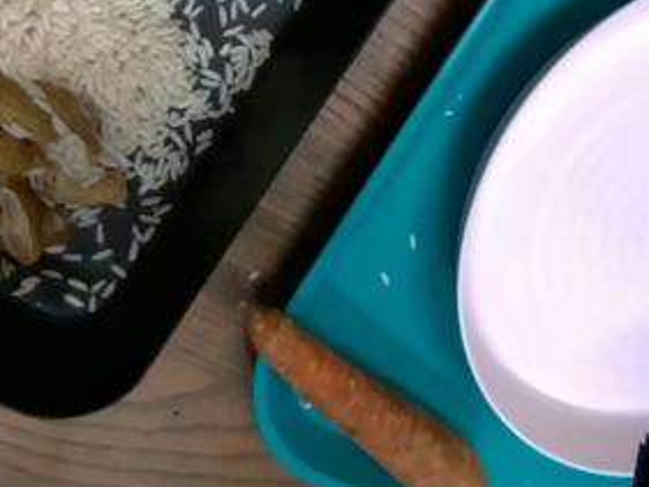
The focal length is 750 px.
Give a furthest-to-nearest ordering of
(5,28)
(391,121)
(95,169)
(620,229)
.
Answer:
1. (620,229)
2. (391,121)
3. (95,169)
4. (5,28)

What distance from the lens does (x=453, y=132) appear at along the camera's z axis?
0.809ft

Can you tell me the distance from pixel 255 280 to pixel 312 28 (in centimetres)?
8.6

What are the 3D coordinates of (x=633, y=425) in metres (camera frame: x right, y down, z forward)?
(0.121, 0.071, 0.308)

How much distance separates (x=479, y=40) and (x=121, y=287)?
0.136m

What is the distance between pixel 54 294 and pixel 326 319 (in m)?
0.090

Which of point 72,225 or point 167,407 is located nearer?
point 72,225

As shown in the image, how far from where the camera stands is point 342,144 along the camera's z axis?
0.241 m

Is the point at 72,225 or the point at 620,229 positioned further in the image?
the point at 620,229

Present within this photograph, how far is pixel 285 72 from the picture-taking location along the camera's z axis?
0.705ft

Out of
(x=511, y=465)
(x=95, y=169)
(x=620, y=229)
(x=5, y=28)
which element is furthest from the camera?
(x=511, y=465)

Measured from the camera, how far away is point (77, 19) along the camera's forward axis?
0.199 meters

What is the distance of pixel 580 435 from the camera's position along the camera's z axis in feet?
0.972

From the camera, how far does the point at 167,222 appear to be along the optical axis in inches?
9.14

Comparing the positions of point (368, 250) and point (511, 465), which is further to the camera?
point (511, 465)

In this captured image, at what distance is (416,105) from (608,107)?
0.071m

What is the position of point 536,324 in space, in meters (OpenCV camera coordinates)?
(0.076, 0.029, 0.277)

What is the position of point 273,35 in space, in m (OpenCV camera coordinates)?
(-0.015, -0.062, 0.220)

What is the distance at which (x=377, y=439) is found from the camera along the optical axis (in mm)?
249

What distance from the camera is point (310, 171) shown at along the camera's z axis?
0.242 metres

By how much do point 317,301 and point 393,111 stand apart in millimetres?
68

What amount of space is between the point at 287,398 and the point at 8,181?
4.63 inches

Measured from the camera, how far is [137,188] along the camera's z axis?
0.227 metres
